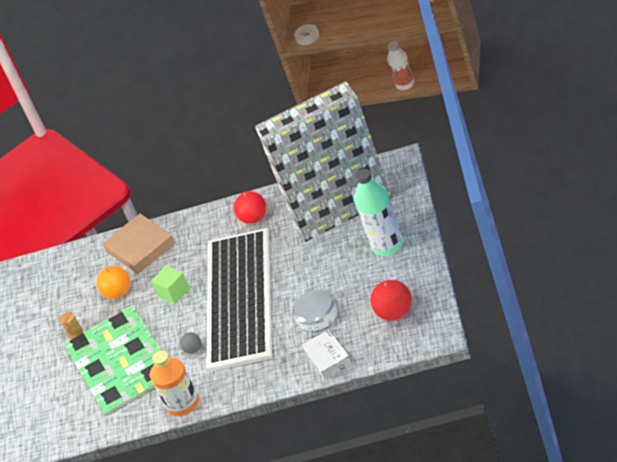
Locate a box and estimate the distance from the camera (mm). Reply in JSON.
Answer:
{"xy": [321, 159], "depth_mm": 3872}

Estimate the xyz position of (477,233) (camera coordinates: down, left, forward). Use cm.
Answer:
(0.6, -44.1, 504.5)

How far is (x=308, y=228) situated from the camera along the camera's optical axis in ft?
13.02

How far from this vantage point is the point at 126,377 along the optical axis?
12.591ft

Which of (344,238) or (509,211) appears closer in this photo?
(344,238)

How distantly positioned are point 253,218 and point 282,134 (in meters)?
0.29

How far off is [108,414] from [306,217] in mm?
569

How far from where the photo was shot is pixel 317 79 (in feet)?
18.52

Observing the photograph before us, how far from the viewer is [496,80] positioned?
544.9 centimetres

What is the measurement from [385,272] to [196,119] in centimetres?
193.7

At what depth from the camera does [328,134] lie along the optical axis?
3.84 meters

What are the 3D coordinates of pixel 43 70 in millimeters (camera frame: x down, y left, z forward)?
(-503, 830, 6069)

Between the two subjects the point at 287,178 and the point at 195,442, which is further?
the point at 195,442

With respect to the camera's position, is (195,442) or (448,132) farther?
(448,132)

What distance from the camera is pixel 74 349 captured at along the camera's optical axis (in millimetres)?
3934

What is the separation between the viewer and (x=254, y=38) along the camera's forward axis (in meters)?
5.89

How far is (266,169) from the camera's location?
17.879 ft

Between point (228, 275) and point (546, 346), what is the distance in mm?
1072
